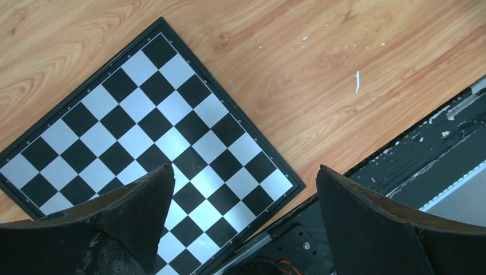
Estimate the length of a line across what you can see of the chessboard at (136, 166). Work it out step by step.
Physical span ≈ 31.4 cm
Opposite edges: (73, 92), (218, 261)
Span in pixels = sqrt((218 - 73)^2 + (261 - 92)^2) = 223 px
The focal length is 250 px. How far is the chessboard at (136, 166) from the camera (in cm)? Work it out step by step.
Distance from the camera = focal length * physical span / span in pixels = 250 * 31.4 / 223 = 35.2 cm
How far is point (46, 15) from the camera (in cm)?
33.7
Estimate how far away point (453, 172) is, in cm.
41.1
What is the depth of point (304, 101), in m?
0.381
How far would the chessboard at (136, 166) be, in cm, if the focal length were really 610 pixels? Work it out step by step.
Distance from the camera = focal length * physical span / span in pixels = 610 * 31.4 / 223 = 85.9 cm
